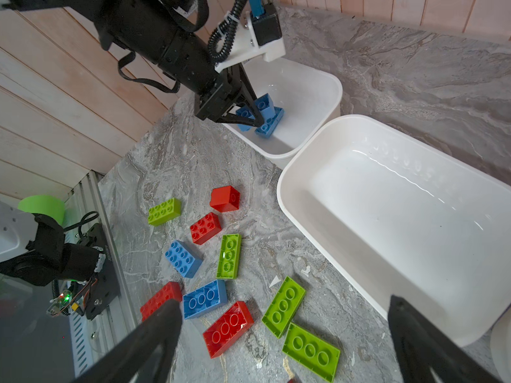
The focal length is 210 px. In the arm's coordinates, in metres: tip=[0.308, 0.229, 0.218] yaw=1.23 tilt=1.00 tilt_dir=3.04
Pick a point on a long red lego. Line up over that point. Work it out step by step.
Long red lego: pixel (235, 322)
Going straight down, the gripper lands at: (345, 313)
Offset right in the image ≈ -0.147 m
Offset up in the image ≈ -0.011 m
Image right, in the arm's axes = (cos(yaw), sin(yaw)) = (cos(1.23), sin(1.23)) = (0.334, 0.942)
Image up, in the arm's axes = (-sin(yaw), cos(yaw)) = (-0.942, 0.334)
Move = offset right × image right + offset up × image up = -0.147 × (0.334, 0.942) + (-0.011) × (-0.942, 0.334) = (-0.039, -0.142) m
Goal = tip + move = (0.308, 0.229) + (-0.039, -0.142) = (0.269, 0.087) m
Distance to move = √((-0.039)² + (-0.142)²) = 0.147 m
Lined up before the move (within 0.02 m)? 0.147 ≥ 0.02, so no
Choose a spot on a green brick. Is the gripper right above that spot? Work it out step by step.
Green brick: pixel (277, 317)
Going straight down, the gripper lands at: (345, 313)
Offset right in the image ≈ -0.087 m
Offset up in the image ≈ -0.004 m
Image right, in the arm's axes = (cos(yaw), sin(yaw)) = (cos(1.23), sin(1.23)) = (0.334, 0.942)
Image up, in the arm's axes = (-sin(yaw), cos(yaw)) = (-0.942, 0.334)
Move = offset right × image right + offset up × image up = -0.087 × (0.334, 0.942) + (-0.004) × (-0.942, 0.334) = (-0.025, -0.083) m
Goal = tip + move = (0.308, 0.229) + (-0.025, -0.083) = (0.283, 0.146) m
Distance to move = √((-0.025)² + (-0.083)²) = 0.087 m
Lined up (within 0.02 m)? 0.087 ≥ 0.02, so no
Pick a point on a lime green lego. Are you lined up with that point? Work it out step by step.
Lime green lego: pixel (313, 353)
Going straight down, the gripper lands at: (345, 313)
Offset right in the image ≈ -0.040 m
Offset up in the image ≈ -0.039 m
Image right, in the arm's axes = (cos(yaw), sin(yaw)) = (cos(1.23), sin(1.23)) = (0.334, 0.942)
Image up, in the arm's axes = (-sin(yaw), cos(yaw)) = (-0.942, 0.334)
Move = offset right × image right + offset up × image up = -0.040 × (0.334, 0.942) + (-0.039) × (-0.942, 0.334) = (0.023, -0.051) m
Goal = tip + move = (0.308, 0.229) + (0.023, -0.051) = (0.331, 0.178) m
Distance to move = √(0.023² + (-0.051)²) = 0.056 m
Lined up (within 0.02 m)? 0.056 ≥ 0.02, so no
